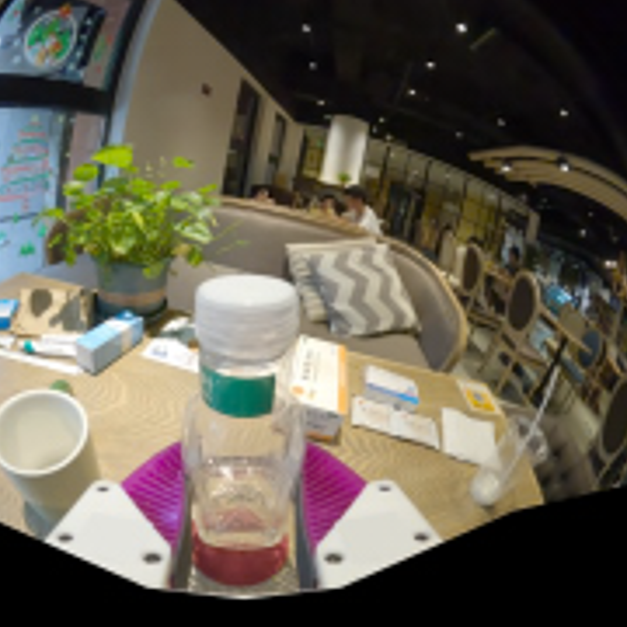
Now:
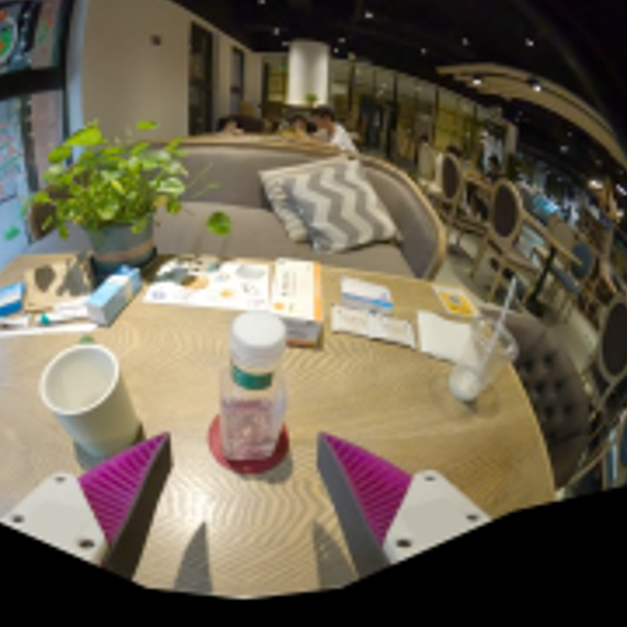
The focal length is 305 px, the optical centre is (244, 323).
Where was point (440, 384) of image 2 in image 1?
[461, 490]
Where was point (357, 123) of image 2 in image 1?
[384, 209]
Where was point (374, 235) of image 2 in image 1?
[394, 323]
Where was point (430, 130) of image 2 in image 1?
[454, 220]
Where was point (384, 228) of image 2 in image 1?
[405, 317]
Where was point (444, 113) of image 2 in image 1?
[470, 203]
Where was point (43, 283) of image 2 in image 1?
[37, 308]
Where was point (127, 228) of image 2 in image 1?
[139, 269]
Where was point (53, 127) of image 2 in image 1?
[91, 153]
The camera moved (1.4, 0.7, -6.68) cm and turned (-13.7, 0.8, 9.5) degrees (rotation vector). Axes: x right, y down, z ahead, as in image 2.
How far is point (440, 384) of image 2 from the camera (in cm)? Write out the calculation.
Match in image 1: (461, 490)
Lens distortion: too large to triangulate
Estimated depth ≈ 37.9 cm
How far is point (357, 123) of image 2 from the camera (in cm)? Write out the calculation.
Match in image 1: (384, 209)
Lens distortion: too large to triangulate
Estimated depth ≈ 464.8 cm
